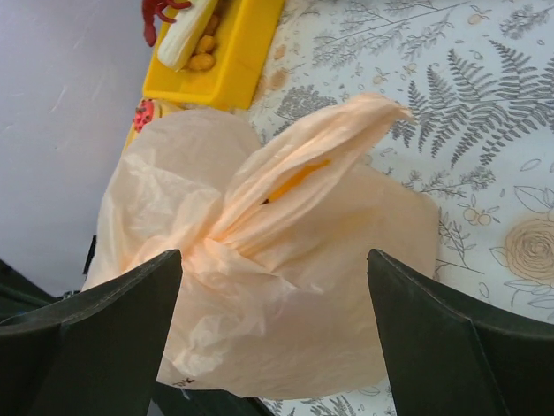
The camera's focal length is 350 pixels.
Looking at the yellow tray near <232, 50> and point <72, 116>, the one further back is point <72, 116>.
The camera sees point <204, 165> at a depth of 21 centimetres.
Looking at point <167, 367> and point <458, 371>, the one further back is point <167, 367>.
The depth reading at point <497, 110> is 25 centimetres.
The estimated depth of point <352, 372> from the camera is 22 centimetres.
